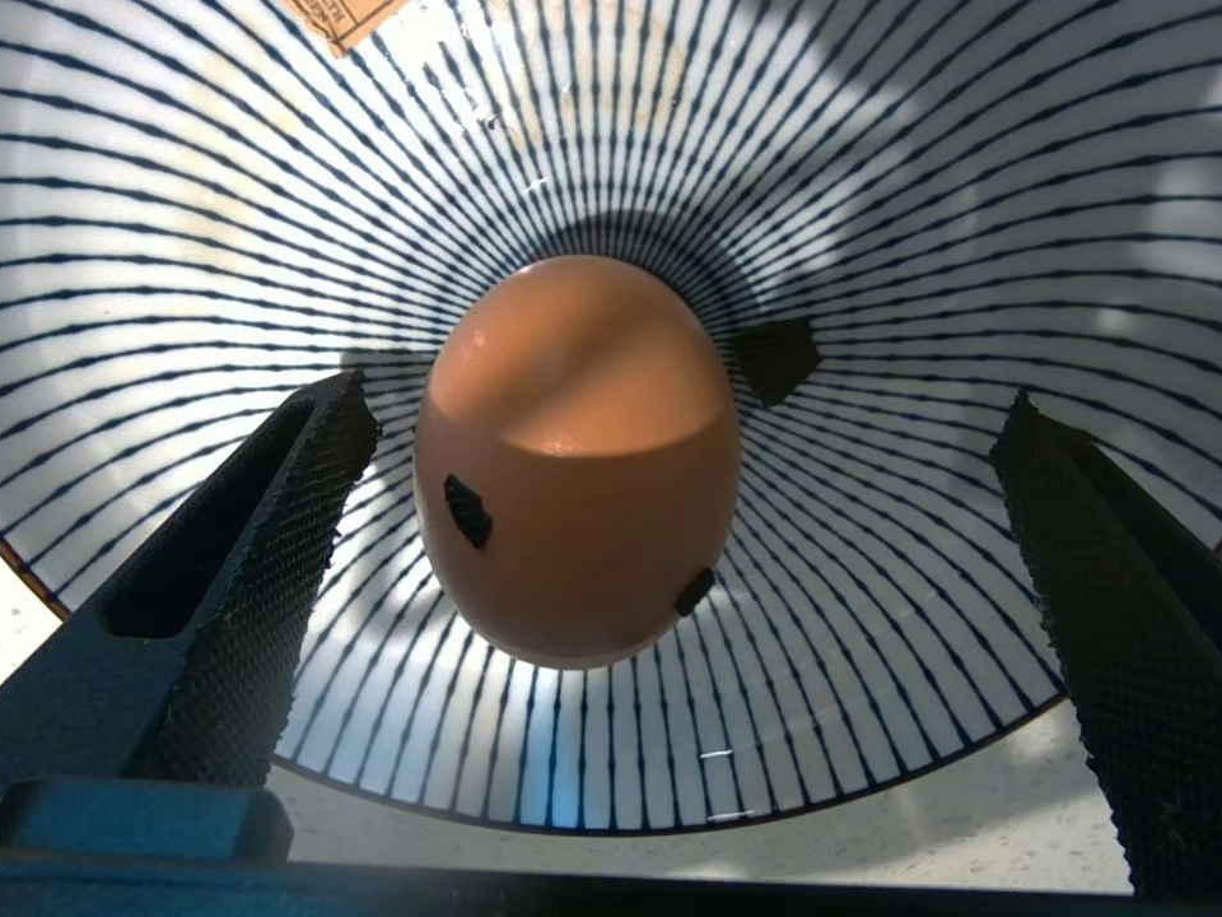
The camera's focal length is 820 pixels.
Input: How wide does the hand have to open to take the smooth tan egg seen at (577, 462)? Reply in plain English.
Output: The estimated width of the smooth tan egg seen at (577, 462) is 0.041 metres.
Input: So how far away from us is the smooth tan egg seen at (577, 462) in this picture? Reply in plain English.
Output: The smooth tan egg seen at (577, 462) sits 0.095 metres from the camera.
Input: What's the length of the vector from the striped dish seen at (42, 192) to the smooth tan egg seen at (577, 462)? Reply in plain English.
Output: The actual distance between the striped dish seen at (42, 192) and the smooth tan egg seen at (577, 462) is close to 0.081 metres.
